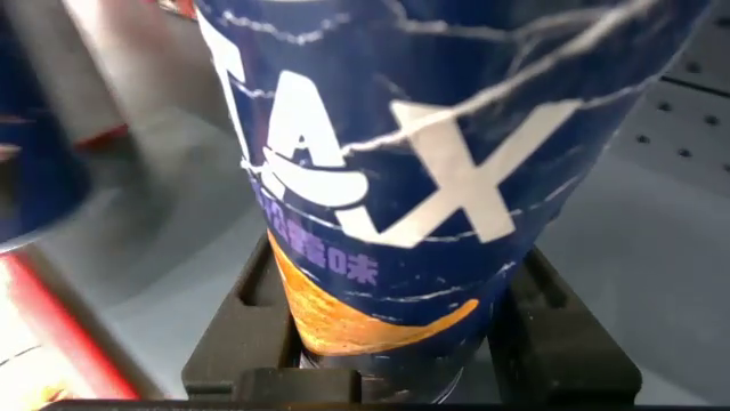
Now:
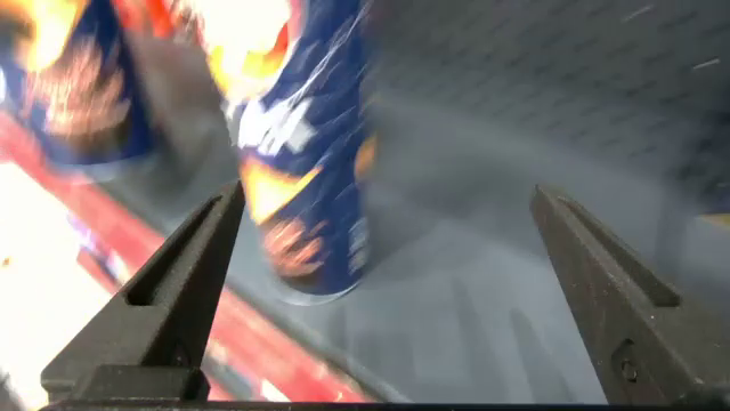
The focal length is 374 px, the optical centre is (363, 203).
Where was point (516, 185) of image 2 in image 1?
[625, 246]
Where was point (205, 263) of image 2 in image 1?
on the gripper
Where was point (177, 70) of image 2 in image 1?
[159, 56]
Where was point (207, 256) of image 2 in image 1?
on the gripper
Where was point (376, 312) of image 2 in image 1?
out of view
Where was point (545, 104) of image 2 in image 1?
[663, 124]
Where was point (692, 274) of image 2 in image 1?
out of view
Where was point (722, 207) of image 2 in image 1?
out of view
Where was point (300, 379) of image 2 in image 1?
out of view
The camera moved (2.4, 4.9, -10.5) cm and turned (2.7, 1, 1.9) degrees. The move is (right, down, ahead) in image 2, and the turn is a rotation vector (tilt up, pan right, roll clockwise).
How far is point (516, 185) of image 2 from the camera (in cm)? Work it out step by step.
Same point in image 1: (625, 246)
Lens distortion: small
Without the rotation = (625, 246) rotated by (-2.7, -1, -1.9) degrees = (618, 255)
Shift in x = 618 - 516 = 102 px
Pixels from centre = 618 - 363 = 255 px
Depth = (focal length · move right - pixels from centre · move ahead) / shift = (374 · 2.4 - 255 · (-10.5)) / 102 = (897.6 - (-2677.5)) / 102 = 3575.1 / 102 = 35.0 cm
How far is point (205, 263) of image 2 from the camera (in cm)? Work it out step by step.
Same point in image 1: it moves with the camera, so can't triangulate
Depth ≈ 9.2 cm
